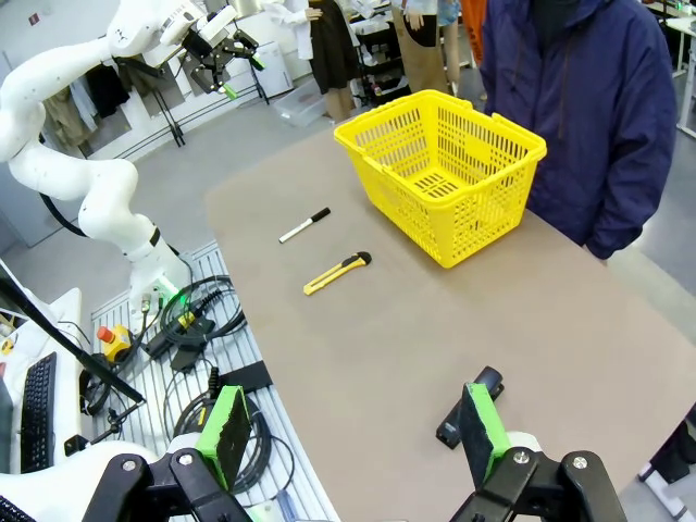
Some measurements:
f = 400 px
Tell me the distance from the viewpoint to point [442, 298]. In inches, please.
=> 25.8 inches.
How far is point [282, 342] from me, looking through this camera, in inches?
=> 28.7 inches.
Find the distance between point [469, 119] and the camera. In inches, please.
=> 27.1 inches.
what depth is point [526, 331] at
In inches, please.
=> 21.8 inches.
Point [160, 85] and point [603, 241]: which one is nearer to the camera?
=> Point [603, 241].
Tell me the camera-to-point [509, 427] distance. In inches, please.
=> 18.6 inches.
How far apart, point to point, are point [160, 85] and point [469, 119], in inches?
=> 151.9 inches.
